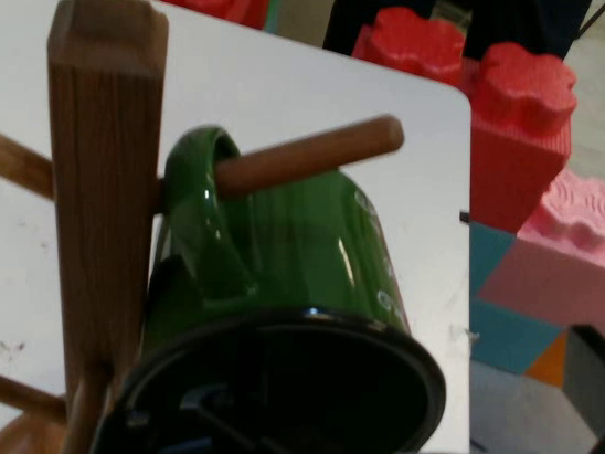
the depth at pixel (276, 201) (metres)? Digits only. 0.179
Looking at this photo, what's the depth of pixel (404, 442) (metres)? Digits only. 0.198
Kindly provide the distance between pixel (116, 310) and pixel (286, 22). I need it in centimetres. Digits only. 171.6
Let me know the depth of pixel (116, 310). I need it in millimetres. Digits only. 177
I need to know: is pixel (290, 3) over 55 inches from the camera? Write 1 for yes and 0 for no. 1
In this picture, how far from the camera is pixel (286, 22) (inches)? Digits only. 70.7
